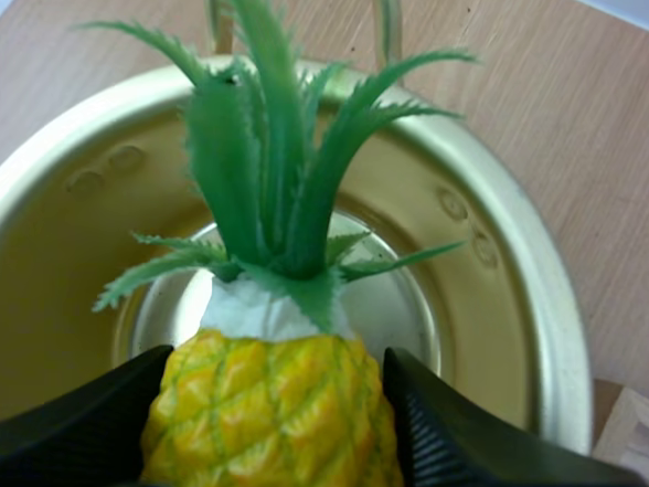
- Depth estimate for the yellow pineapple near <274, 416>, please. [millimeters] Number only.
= 76
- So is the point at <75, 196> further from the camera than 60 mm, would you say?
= yes
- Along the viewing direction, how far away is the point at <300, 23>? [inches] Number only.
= 8
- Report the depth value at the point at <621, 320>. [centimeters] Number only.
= 16
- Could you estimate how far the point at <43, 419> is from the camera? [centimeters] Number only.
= 7
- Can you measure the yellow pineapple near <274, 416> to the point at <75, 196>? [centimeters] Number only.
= 9
